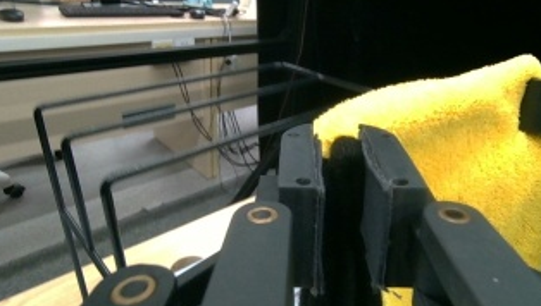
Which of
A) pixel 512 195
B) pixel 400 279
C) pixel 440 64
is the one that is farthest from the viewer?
pixel 440 64

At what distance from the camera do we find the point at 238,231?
2.57 inches

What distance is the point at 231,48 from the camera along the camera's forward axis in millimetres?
1248

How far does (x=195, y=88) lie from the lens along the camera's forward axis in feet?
5.301

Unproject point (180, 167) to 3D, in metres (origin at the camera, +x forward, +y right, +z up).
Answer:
(1.948, -0.455, -0.072)

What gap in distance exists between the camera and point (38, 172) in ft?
6.052

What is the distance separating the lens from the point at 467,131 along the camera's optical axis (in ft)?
0.517

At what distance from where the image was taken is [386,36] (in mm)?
1287

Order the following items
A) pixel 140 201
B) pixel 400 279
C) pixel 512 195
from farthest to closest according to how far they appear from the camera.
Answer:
pixel 140 201 > pixel 512 195 > pixel 400 279

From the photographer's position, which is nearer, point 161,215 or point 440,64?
point 440,64

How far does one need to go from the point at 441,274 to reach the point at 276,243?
1.07 inches

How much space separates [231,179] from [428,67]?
3.478ft

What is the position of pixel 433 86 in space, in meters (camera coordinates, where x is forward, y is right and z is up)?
(0.152, 0.069, 0.028)

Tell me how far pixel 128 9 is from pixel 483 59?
1324mm

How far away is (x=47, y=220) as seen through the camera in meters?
1.538

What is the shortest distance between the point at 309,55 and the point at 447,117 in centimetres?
132.6

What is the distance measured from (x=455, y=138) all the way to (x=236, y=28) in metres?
1.532

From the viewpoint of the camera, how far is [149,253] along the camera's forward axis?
1.711 ft

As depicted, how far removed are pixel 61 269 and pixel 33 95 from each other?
58.6 cm

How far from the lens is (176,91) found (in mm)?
1578

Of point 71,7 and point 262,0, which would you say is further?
point 71,7

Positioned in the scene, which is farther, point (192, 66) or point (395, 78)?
point (192, 66)

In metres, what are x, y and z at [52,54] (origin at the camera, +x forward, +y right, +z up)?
(1.214, -0.684, 0.314)
